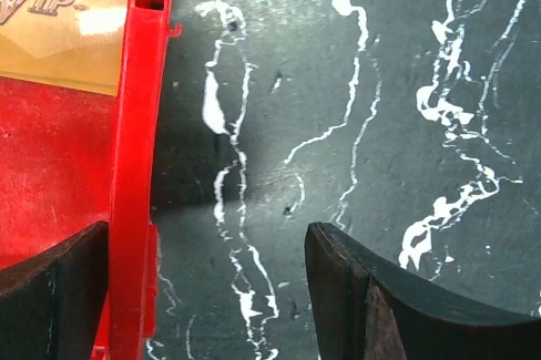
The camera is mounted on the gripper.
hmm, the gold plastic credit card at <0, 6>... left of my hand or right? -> Hmm, left.
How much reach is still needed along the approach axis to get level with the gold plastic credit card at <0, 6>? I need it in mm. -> It's 67 millimetres.
